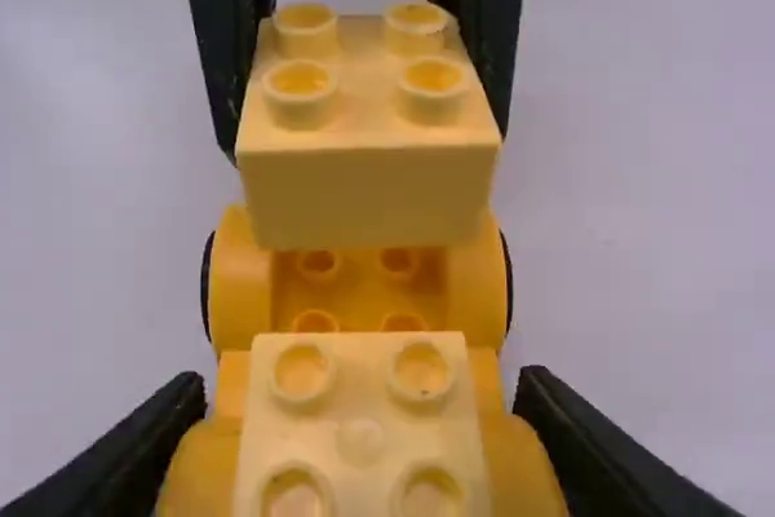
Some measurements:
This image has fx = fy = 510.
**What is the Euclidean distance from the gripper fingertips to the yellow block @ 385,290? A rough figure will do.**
2 cm

